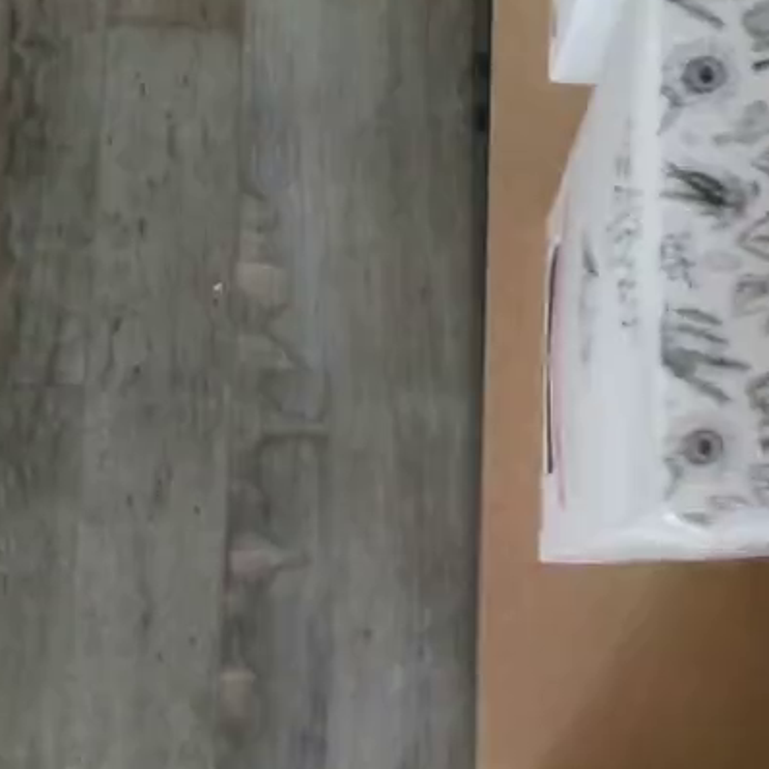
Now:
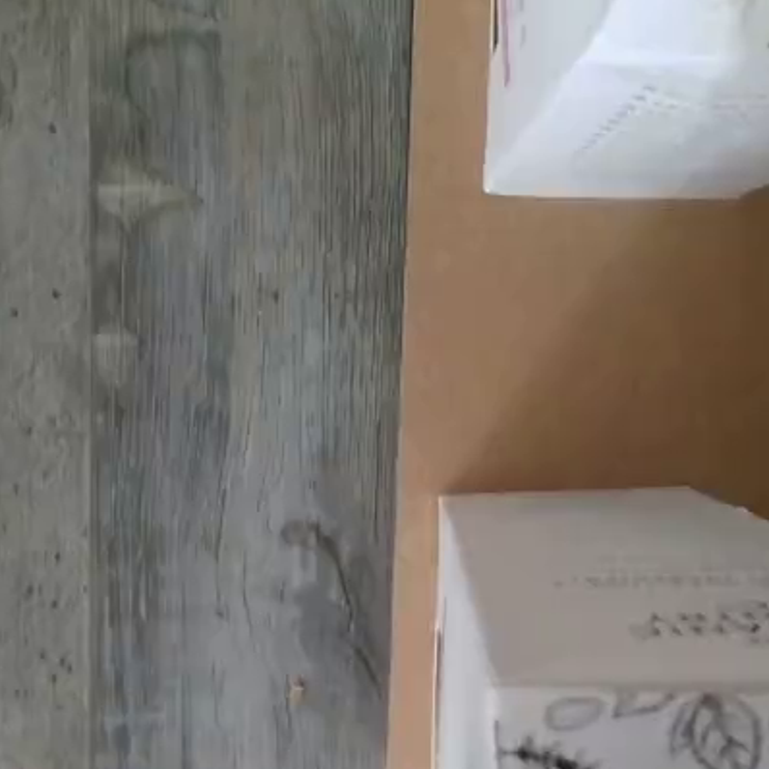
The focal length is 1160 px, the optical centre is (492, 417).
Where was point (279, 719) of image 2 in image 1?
out of view
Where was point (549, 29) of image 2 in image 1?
[597, 498]
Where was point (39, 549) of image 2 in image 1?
out of view
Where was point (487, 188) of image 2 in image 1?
[542, 558]
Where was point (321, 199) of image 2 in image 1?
[403, 557]
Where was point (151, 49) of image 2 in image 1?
[275, 447]
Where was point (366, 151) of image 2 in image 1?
[438, 518]
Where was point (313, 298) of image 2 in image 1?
[397, 637]
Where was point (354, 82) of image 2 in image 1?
[429, 465]
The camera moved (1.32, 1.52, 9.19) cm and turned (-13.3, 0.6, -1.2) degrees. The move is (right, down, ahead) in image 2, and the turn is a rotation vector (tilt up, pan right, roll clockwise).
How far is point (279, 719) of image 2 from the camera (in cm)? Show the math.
Same point in image 1: out of view, so can't triangulate
Estimated depth ≈ 36.9 cm
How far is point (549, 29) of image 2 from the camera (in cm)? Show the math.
Same point in image 1: (597, 498)
Lens distortion: small
Corrected for the turn = (597, 498) rotated by (13.3, -0.6, 1.2) degrees = (587, 229)
Shift in y = 229 − 29 = 200 px
Pixels from centre = 229 − 417 = -188 px
Depth = (focal length × move down − pixels from centre × move ahead) ÷ shift = (1160 × 1.52 − (-188) × 9.19) ÷ 200 = (1763.2 − (-1727.72)) ÷ 200 = 3490.92 ÷ 200 = 17.5 cm
